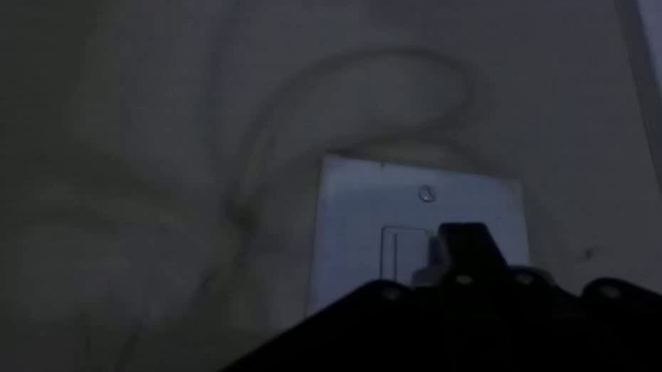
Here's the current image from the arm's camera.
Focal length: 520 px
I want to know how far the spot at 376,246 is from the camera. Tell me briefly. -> I'd estimate 0.189 m.
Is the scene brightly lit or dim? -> Dim
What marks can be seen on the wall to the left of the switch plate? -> Dark, smudgy curved streaks
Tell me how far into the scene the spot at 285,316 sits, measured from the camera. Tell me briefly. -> Close to 0.176 m.
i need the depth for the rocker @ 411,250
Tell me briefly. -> The depth is 0.190 m.
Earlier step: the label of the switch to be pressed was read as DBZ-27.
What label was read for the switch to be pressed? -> DBZ-27
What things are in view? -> A white switch plate with a rocker and a screw, a marked wall, and a black gripper.
